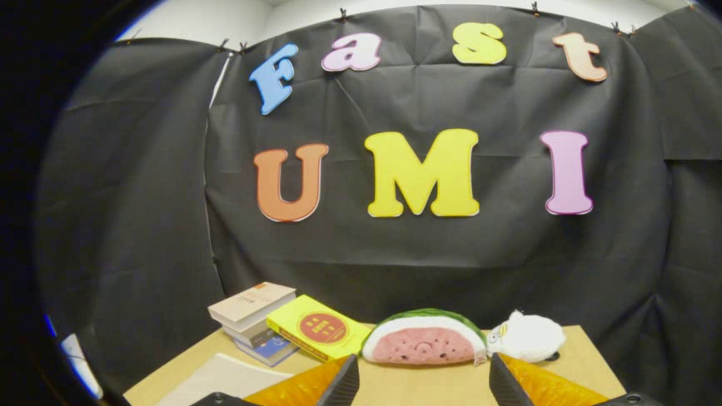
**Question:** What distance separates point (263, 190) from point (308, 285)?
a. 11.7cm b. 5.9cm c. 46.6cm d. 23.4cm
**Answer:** c

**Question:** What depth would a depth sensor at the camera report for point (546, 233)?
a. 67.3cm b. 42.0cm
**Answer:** a

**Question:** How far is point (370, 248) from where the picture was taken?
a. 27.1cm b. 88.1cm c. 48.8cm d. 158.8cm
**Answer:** b

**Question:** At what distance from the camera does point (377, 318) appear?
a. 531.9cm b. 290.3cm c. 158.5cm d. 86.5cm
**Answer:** d

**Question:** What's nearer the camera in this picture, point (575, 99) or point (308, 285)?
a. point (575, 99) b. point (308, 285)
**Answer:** a

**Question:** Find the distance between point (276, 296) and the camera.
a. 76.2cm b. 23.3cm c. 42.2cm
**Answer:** a

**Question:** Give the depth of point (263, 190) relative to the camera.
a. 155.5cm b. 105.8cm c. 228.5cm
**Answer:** b

